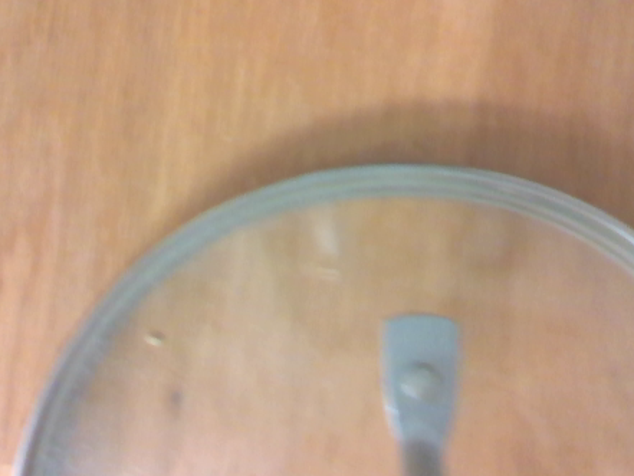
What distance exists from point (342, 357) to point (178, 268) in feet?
0.125

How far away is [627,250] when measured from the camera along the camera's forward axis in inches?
6.93

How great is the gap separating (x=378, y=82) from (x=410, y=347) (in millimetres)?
54

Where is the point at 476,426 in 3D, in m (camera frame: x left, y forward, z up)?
(-0.033, 0.179, -0.039)

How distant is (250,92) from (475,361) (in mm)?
71

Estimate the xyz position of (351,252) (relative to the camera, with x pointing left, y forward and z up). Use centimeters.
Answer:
(-0.7, 17.8, -0.3)

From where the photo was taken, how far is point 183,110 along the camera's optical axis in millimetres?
177

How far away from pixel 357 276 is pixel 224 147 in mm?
38

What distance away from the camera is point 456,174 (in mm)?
174

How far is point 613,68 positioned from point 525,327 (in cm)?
5.5

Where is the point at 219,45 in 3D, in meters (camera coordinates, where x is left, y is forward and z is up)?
(0.020, 0.177, 0.039)

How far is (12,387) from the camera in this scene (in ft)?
0.590

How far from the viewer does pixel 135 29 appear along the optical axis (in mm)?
177

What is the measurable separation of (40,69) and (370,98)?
0.067 metres

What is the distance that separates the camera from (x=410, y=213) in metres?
0.177

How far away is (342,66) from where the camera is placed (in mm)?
177

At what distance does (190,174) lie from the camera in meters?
0.178

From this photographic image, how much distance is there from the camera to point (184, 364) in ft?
0.586
